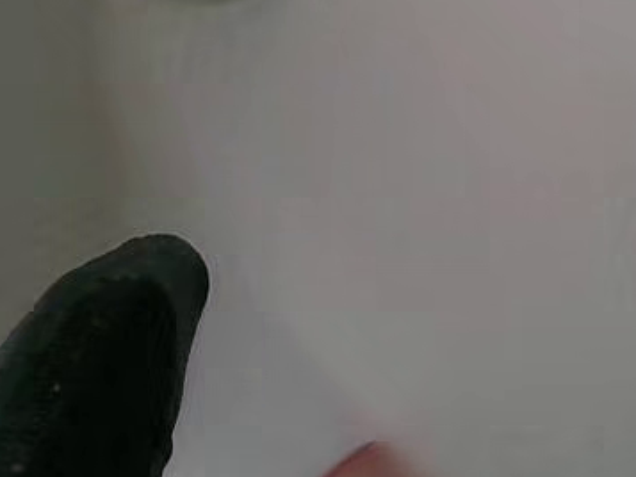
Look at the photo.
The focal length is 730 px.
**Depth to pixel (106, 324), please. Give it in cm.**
About 8cm.

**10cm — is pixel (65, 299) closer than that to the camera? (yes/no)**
Yes.

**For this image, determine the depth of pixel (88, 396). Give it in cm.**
About 7cm.

